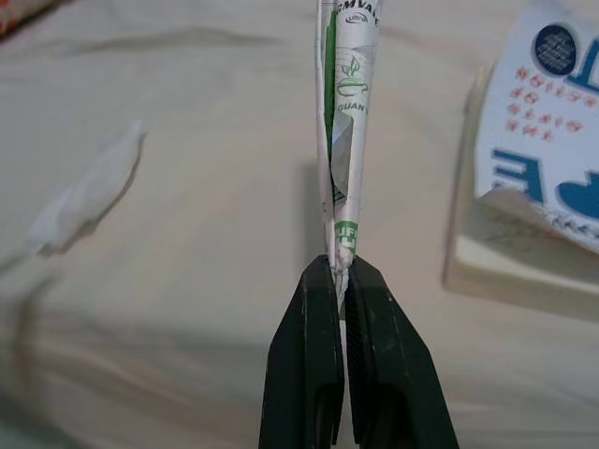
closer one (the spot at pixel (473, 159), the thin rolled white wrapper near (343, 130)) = thin rolled white wrapper near (343, 130)
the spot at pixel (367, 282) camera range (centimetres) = 8.6
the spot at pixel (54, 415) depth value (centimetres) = 27.7
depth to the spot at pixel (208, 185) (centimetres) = 27.1
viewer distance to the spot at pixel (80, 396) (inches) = 10.4
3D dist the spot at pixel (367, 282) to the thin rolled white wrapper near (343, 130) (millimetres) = 54
